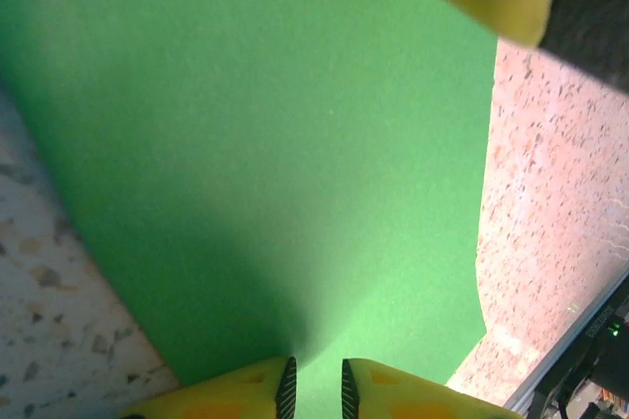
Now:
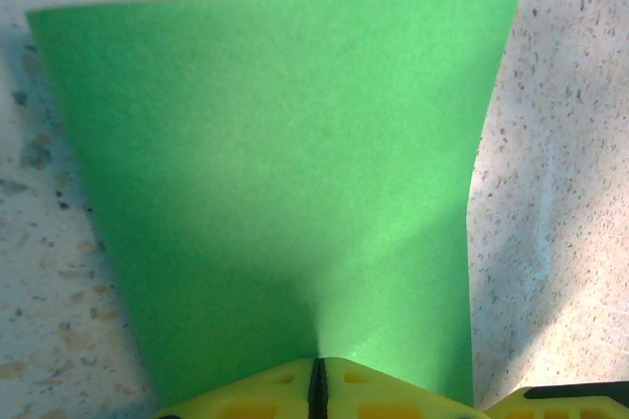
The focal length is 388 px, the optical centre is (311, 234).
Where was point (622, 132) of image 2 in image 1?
out of view
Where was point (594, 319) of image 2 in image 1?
[616, 161]
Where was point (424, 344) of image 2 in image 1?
[438, 99]
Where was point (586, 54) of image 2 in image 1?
out of view
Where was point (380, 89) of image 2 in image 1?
out of view
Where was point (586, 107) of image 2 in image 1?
out of view
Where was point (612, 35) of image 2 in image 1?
out of view
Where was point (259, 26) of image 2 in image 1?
out of view
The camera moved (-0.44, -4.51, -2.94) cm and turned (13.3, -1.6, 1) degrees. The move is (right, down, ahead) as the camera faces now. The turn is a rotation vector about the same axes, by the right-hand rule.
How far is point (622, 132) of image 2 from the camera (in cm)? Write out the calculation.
Same point in image 1: out of view, so can't triangulate
Estimated depth ~ 18.9 cm
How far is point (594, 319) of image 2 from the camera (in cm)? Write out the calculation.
Same point in image 1: (616, 161)
Lens distortion: small
With the camera's turn undone = (616, 161) rotated by (-13.3, 1.6, -1) degrees = (628, 246)
Disparity in y = 246 - 319 = -73 px
Pixels from centre = 246 - 234 = 12 px
Depth = (focal length * move down - pixels from centre * move ahead) / disparity = (388 * (-4.51) - 12 * (-2.94)) / (-73) = (-1749.88 - (-35.28)) / (-73) = -1714.6 / (-73) = 23.5 cm
